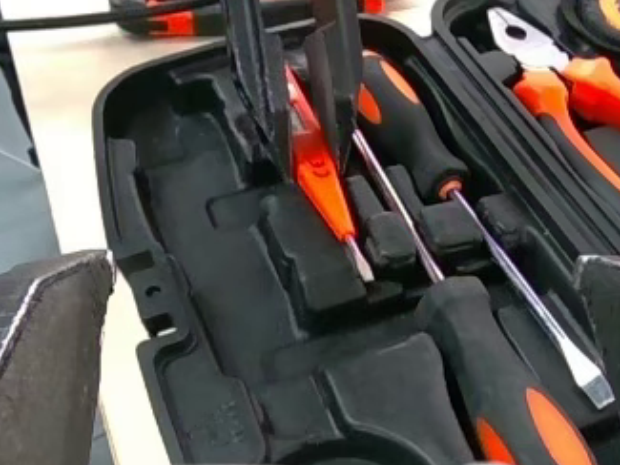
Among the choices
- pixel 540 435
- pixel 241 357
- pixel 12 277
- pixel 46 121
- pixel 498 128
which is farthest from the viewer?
pixel 46 121

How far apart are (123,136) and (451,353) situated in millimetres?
160

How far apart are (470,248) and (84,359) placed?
181 mm

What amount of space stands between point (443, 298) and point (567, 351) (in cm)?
4.0

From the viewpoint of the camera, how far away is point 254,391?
0.226 m

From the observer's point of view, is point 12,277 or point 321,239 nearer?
point 12,277

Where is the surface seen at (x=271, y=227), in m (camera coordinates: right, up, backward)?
(-0.013, 0.002, -0.255)

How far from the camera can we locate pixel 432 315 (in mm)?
231

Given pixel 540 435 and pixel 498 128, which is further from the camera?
pixel 498 128

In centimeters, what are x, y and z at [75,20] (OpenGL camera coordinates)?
(-11.5, 10.5, -37.4)

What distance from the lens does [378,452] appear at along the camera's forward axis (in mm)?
205

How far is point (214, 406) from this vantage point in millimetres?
212

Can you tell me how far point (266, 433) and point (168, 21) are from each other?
0.765ft

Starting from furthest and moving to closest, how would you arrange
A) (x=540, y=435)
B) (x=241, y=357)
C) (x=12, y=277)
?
1. (x=241, y=357)
2. (x=540, y=435)
3. (x=12, y=277)

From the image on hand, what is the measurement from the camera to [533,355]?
0.228 meters

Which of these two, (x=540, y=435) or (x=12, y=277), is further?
(x=540, y=435)

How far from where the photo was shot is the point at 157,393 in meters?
0.211

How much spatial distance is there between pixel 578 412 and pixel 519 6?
0.645 feet

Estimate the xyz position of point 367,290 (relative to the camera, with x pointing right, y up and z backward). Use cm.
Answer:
(1.9, -1.9, -24.8)

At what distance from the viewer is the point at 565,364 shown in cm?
22.6

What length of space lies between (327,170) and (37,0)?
23.1 centimetres

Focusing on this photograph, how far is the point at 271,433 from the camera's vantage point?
214 millimetres

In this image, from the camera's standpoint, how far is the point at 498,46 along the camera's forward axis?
32.2cm
